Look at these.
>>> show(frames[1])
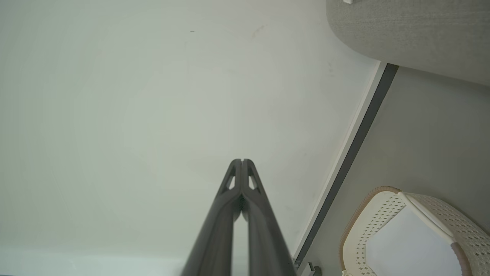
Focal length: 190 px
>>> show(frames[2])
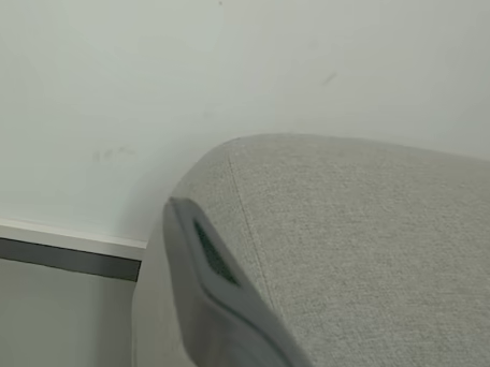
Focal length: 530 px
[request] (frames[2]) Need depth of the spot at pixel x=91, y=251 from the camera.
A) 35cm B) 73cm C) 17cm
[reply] B)
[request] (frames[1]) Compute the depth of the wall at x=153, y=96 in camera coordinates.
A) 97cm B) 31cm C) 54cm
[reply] C)
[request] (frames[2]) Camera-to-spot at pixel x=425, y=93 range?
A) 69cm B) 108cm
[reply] A)
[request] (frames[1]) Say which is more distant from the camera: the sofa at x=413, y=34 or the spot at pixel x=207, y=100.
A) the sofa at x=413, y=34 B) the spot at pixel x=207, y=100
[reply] B)
